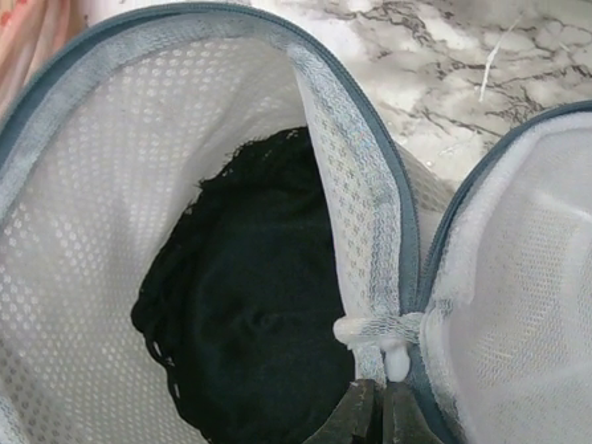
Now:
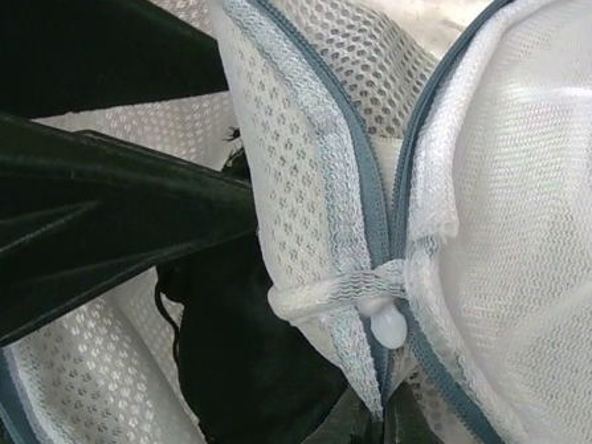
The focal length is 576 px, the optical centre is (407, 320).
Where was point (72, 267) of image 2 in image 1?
moved
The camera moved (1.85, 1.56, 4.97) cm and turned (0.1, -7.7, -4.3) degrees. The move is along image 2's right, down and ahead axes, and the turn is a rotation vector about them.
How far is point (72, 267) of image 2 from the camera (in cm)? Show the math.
Match in image 1: it moved, so can't triangulate
Estimated depth ~ 13.4 cm
